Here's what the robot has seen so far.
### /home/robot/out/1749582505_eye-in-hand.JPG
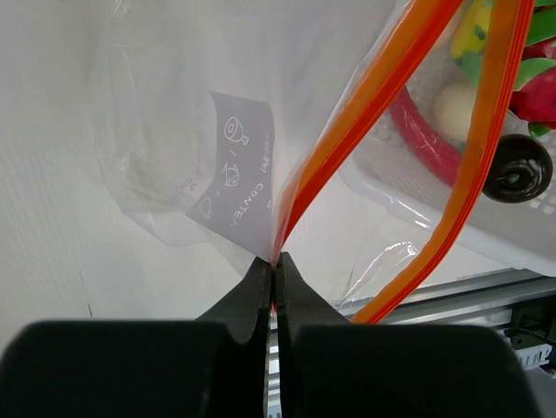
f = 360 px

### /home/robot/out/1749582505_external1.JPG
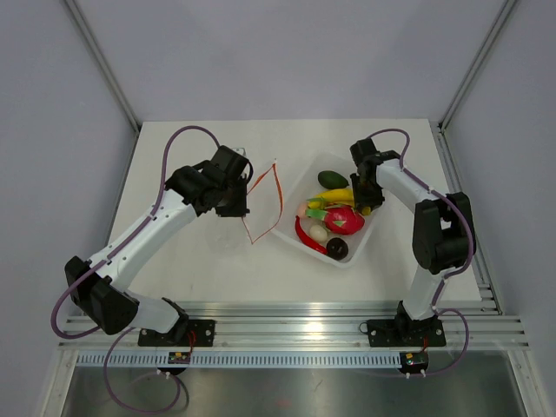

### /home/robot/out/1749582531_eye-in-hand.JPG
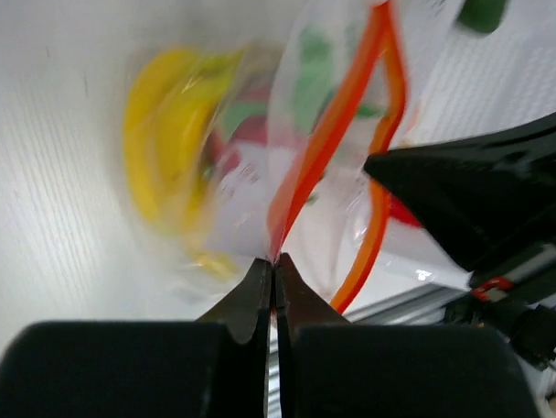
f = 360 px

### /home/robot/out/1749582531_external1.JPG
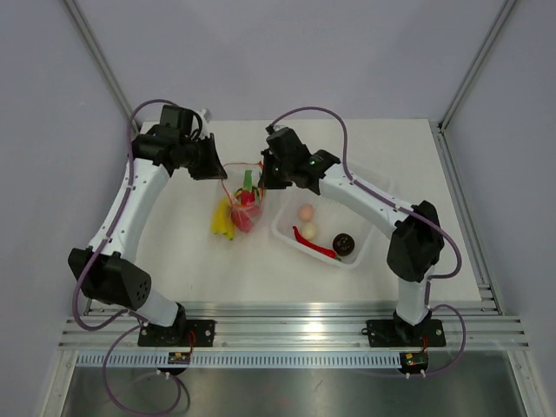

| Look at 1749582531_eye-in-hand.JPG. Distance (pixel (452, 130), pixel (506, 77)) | 0.100 metres |
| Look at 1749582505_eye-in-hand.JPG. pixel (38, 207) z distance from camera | 0.310 metres |
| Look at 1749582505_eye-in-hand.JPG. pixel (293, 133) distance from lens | 0.319 metres |
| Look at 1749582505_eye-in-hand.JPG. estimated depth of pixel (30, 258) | 0.324 metres |
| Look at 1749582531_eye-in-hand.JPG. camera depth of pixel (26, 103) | 0.274 metres |
